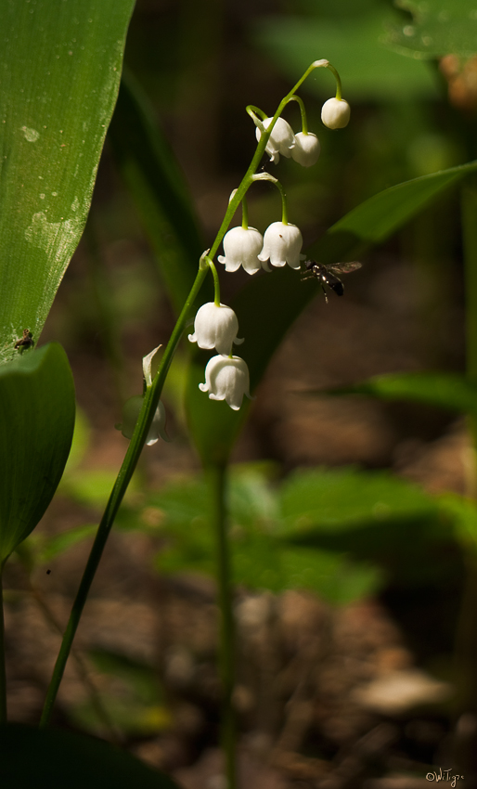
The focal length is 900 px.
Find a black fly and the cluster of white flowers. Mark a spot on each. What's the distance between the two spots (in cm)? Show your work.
Black fly: at (328, 274), depth ≈ 14.1 cm
Cluster of white flowers: at (255, 259), depth ≈ 13.0 cm
Gap in the image plane ≈ 1.2 cm
Depth gap = 14.1 − 13.0 = 1.1 cm
Distance = √(gap in the image plane² + depth gap²) = √(1.2² + 1.1²) = 1.6 cm
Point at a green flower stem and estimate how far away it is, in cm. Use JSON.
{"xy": [118, 496], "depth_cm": 12.9}
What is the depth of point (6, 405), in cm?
11.9
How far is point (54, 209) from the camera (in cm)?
13.1
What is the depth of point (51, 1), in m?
0.135
